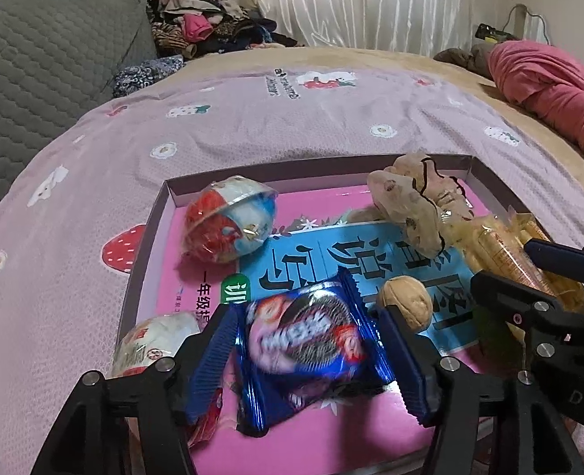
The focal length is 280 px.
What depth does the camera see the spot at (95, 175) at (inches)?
11.5 in

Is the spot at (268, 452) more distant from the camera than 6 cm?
yes

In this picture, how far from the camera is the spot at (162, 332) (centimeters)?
10.4 cm

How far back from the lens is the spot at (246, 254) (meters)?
0.176 m

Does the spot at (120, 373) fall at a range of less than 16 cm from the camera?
yes

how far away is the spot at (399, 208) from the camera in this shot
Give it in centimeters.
16.5 cm

